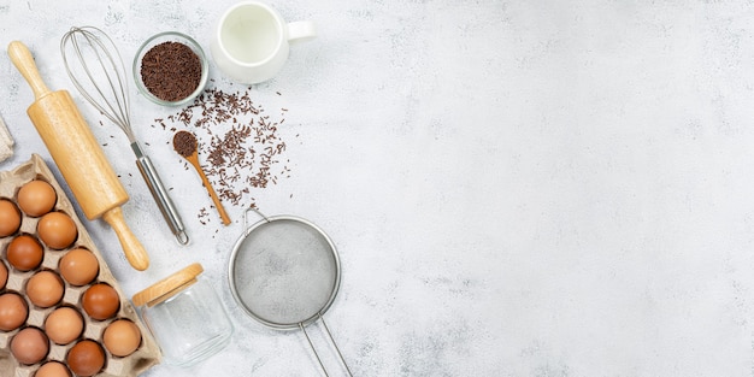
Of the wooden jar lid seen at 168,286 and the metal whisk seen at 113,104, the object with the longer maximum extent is the metal whisk.
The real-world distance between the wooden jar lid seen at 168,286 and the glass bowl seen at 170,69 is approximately twenty-seven centimetres.
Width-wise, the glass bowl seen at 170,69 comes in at nine centimetres.
